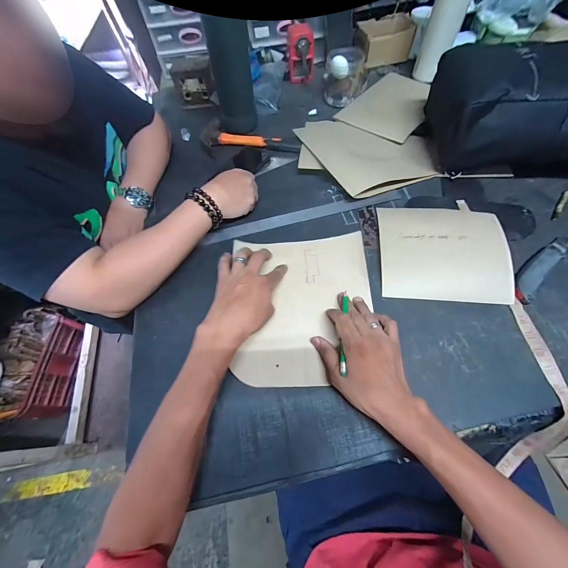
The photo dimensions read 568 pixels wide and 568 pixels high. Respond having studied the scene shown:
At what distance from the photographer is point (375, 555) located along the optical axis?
1.247ft

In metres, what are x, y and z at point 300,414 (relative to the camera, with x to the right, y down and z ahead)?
(0.023, 0.183, 0.360)

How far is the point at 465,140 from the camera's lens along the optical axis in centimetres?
48.5

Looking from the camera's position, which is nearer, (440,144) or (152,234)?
(152,234)

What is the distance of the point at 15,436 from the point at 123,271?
4.877 ft

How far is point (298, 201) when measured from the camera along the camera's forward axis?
544 millimetres

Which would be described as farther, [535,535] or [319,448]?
[319,448]

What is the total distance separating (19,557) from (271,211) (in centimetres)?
201.1

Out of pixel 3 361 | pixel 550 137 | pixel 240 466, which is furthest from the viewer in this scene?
pixel 3 361

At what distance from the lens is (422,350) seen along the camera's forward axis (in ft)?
1.271

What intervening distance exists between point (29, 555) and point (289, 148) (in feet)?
7.004

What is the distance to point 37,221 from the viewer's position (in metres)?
0.416

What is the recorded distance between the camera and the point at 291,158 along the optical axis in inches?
24.94

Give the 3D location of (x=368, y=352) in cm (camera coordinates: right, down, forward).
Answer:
(10.9, 8.8, 33.0)

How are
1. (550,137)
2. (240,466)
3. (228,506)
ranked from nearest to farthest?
1. (240,466)
2. (550,137)
3. (228,506)

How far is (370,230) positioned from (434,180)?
20.7 cm

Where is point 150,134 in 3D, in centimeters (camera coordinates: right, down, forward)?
(-32.0, -36.0, 61.7)

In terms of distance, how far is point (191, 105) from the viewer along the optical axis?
78.5 cm

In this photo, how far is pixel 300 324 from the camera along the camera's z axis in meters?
0.410

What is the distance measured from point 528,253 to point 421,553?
490 mm

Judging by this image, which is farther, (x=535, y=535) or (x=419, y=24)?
(x=419, y=24)

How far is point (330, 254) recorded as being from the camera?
45.9 cm

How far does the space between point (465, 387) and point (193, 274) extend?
46.0 centimetres
